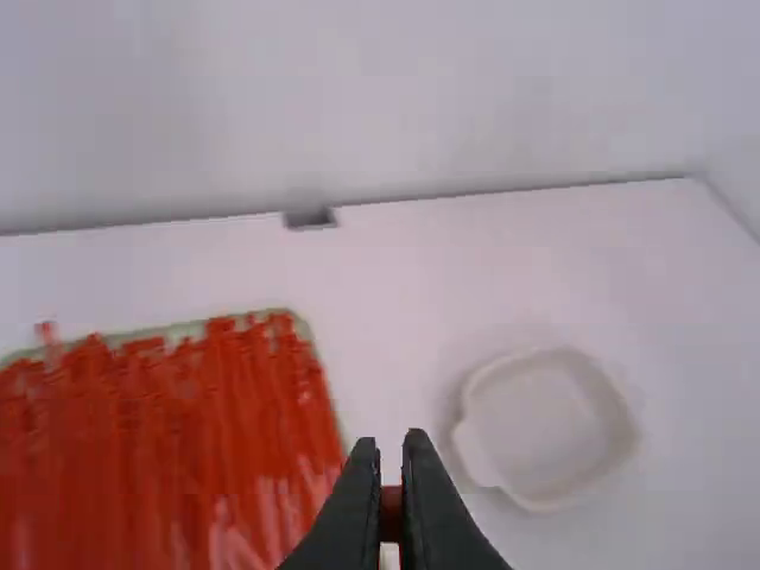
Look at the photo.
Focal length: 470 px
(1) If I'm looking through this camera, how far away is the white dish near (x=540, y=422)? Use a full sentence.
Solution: Measured from the camera, the white dish near (x=540, y=422) is 49.1 cm away.
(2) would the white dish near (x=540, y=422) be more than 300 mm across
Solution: No
